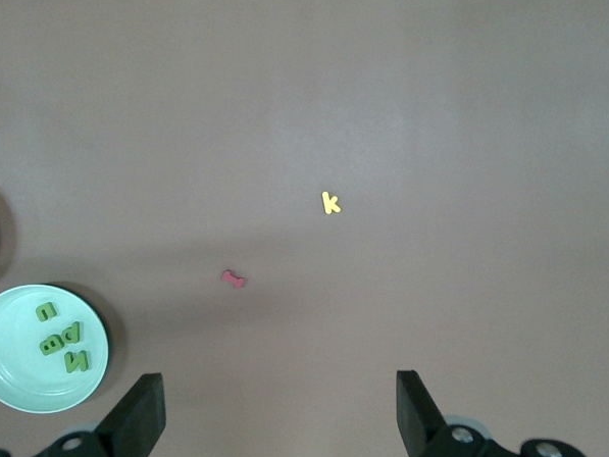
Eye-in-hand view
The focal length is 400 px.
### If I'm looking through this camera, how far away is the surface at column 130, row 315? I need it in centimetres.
Approximately 60.5 cm.

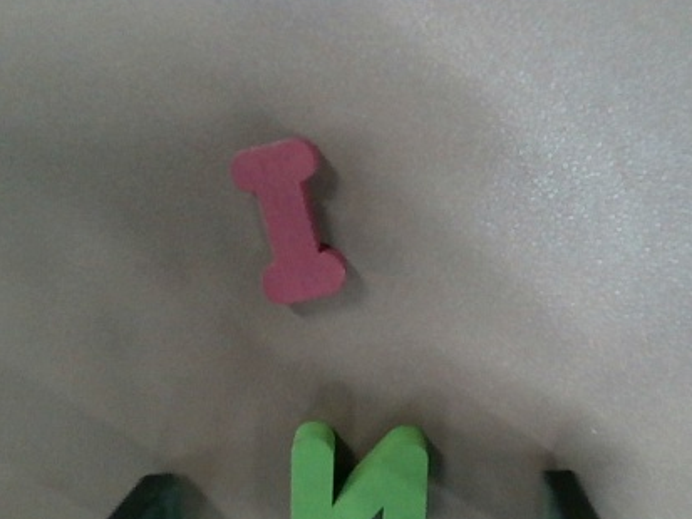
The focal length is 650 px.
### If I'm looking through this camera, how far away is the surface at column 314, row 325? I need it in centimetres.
Approximately 14.1 cm.

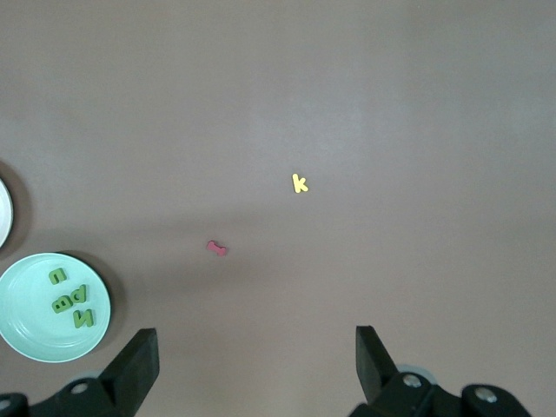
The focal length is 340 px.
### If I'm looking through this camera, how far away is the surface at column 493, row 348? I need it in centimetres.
Approximately 64.8 cm.

